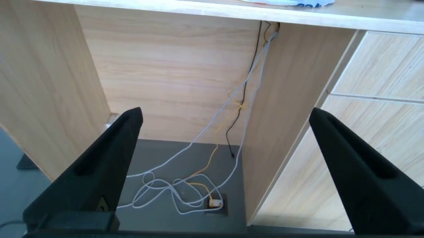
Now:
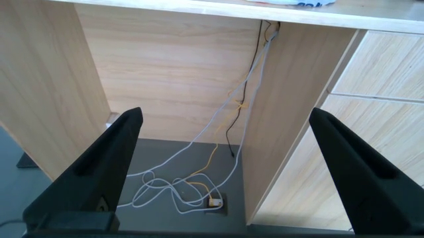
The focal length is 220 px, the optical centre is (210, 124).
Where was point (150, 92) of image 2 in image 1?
[150, 93]
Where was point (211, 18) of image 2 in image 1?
[213, 20]
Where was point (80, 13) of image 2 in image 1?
[80, 14]
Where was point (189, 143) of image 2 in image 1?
[189, 143]
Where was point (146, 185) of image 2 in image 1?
[146, 186]
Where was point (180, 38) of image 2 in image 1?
[181, 39]
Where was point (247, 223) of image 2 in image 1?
[247, 224]
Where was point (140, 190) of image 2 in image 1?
[140, 191]
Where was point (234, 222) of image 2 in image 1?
[235, 221]
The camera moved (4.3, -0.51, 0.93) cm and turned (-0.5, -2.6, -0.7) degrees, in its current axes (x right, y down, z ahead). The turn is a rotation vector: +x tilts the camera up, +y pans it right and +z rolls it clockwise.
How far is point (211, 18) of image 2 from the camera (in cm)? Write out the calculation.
Same point in image 1: (213, 20)
Lens distortion: small
With the camera's turn undone = (213, 20) rotated by (0.5, 2.6, 0.7) degrees = (224, 18)
Disparity in x = 224 - 211 = 13 px
Pixels from centre = 224 - 210 = 14 px
Depth = (focal length · move right - pixels from centre · move ahead) / disparity = (220 · 4.3 - 14 · 0.93) / 13 = (946 - 13.02) / 13 = 932.98 / 13 = 71.8 cm
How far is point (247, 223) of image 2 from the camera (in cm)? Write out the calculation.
Same point in image 1: (247, 224)
Lens distortion: small
With the camera's turn undone = (247, 224) rotated by (0.5, 2.6, 0.7) degrees = (256, 223)
Disparity in x = 256 - 247 = 9 px, too small to triangulate
Depth ≈ 91.1 cm
